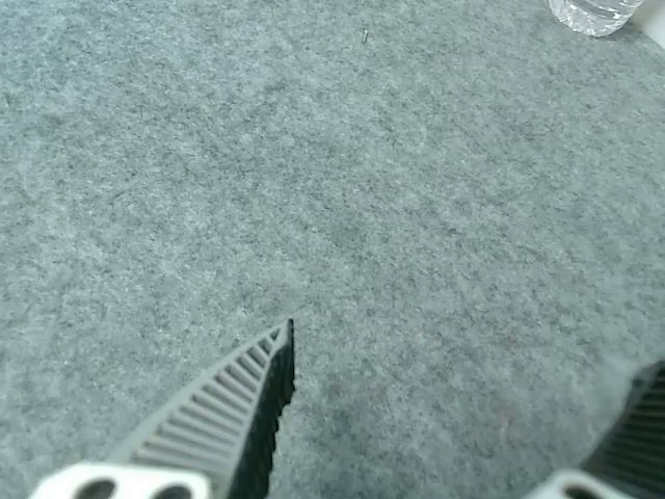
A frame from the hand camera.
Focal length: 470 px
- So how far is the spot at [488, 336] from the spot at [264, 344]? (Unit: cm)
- 9 cm.
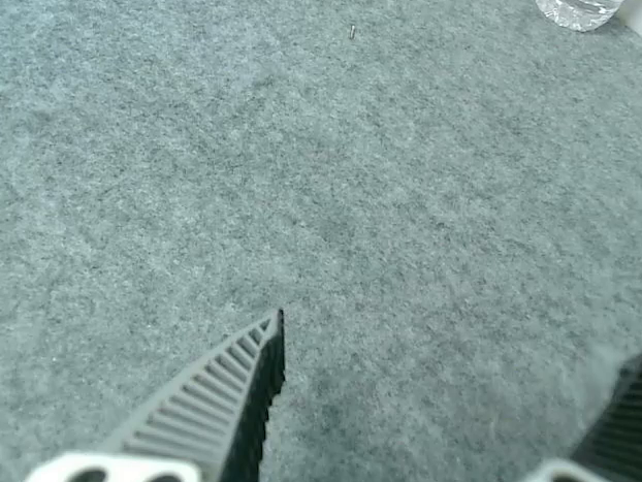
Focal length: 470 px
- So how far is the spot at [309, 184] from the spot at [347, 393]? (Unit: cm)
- 8 cm.
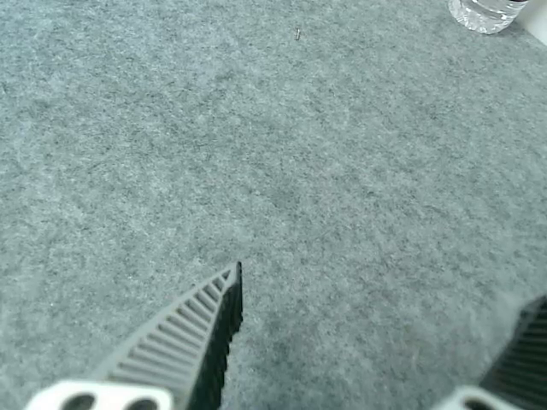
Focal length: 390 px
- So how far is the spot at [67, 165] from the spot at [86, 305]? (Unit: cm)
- 6 cm.
